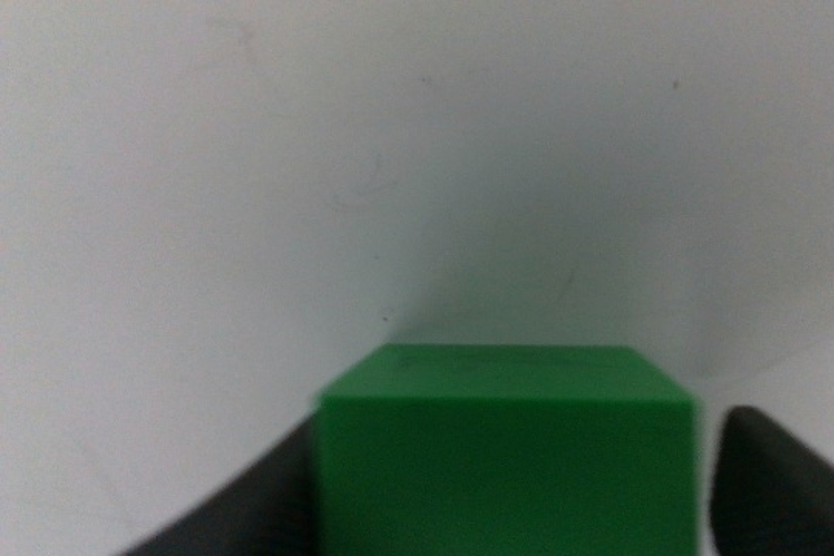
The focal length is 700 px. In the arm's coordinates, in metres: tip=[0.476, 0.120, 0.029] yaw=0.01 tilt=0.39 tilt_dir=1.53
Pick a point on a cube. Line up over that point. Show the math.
Cube: pixel (507, 448)
Spot straight below the gripper: (527, 469)
Gap right in the image ≈ -0.005 m
Gap up in the image ≈ 0.011 m
Image right, in the arm's axes = (cos(yaw), sin(yaw)) = (cos(0.01), sin(0.01)) = (1.000, 0.010)
Image up, in the arm's axes = (-sin(yaw), cos(yaw)) = (-0.010, 1.000)
Move = gap right · image right + gap up · image up = -0.005 · (1.000, 0.010) + 0.011 · (-0.010, 1.000) = (-0.005, 0.011) m
Target = tip + move = (0.476, 0.120) + (-0.005, 0.011) = (0.471, 0.131) m
Distance to move = √((-0.005)² + 0.011²) = 0.012 m
Lined up already (within 0.02 m)? 0.012 < 0.02, so yes
